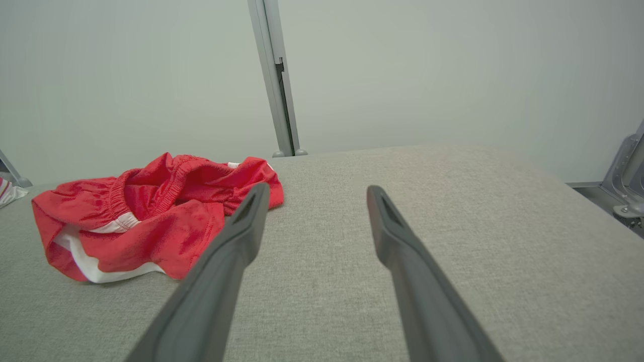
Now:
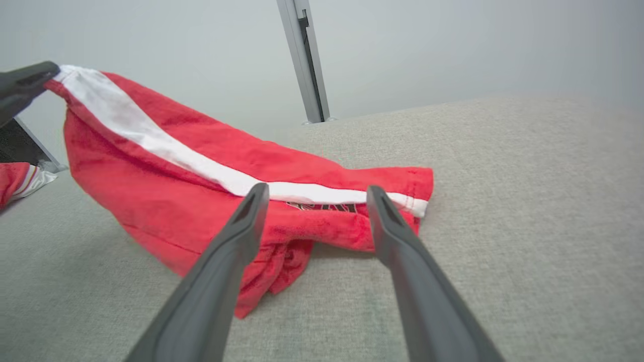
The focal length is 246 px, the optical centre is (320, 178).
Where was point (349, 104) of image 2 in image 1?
[317, 139]
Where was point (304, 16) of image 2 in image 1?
[280, 62]
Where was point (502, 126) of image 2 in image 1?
[427, 172]
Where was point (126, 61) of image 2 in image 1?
[107, 84]
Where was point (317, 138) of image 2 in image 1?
[284, 171]
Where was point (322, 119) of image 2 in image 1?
[292, 152]
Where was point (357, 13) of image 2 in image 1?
[326, 65]
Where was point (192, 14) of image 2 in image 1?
[178, 50]
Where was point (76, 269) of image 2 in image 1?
[60, 279]
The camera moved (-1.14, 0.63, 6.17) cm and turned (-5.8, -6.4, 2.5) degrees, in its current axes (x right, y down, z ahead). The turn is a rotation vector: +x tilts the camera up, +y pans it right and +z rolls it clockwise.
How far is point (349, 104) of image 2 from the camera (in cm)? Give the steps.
Match in image 1: (317, 139)
Lens distortion: small
Without the rotation = (317, 139) rotated by (5.8, 6.4, -2.5) degrees = (343, 112)
Parallax in y = 112 - 104 = 8 px, too small to triangulate
Estimated depth ≈ 64.3 cm
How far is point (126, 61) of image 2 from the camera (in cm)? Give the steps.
Match in image 1: (107, 84)
Lens distortion: too large to triangulate
Estimated depth ≈ 62.9 cm
